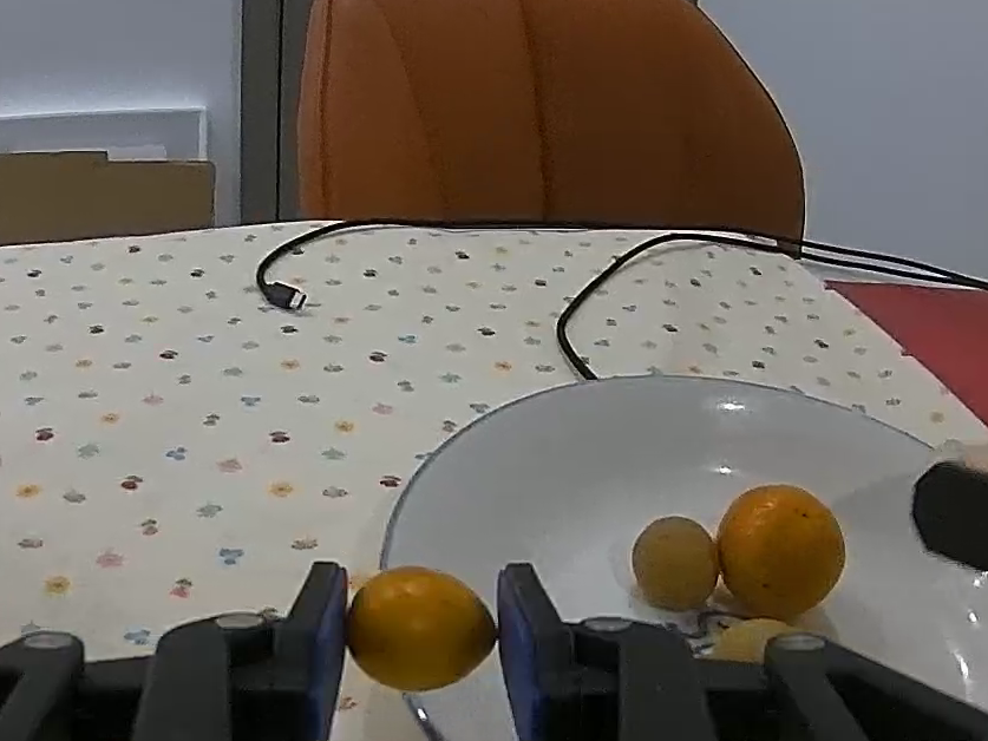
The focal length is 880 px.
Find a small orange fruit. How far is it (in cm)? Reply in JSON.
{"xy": [420, 629], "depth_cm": 13.1}
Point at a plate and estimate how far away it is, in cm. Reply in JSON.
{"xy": [551, 480], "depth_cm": 26.4}
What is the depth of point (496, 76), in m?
0.639
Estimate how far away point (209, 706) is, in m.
0.082
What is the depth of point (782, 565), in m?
0.228
